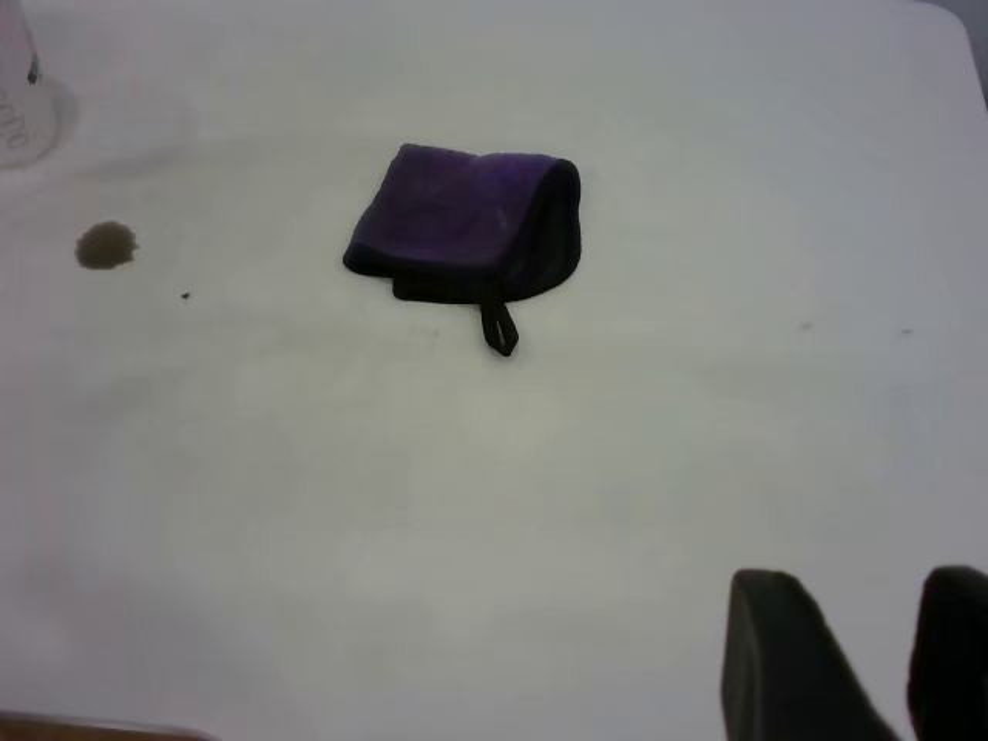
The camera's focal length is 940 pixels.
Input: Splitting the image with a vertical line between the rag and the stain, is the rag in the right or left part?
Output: right
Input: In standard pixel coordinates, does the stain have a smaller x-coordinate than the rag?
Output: yes
